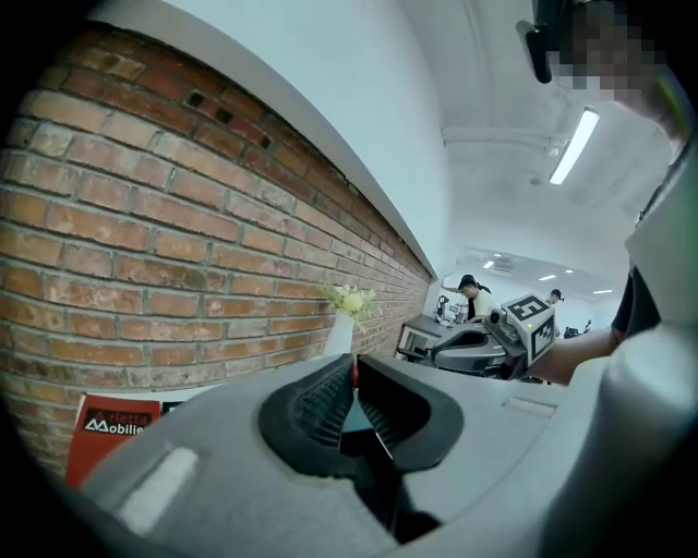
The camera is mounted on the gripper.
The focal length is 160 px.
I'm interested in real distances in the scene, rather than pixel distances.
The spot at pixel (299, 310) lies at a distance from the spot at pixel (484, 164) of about 2.7 m.
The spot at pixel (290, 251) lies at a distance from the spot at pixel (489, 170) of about 2.7 m.
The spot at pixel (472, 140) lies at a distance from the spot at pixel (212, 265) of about 2.4 m.
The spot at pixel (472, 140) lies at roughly 1.3 m from the camera.
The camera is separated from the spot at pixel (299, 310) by 0.5 m.
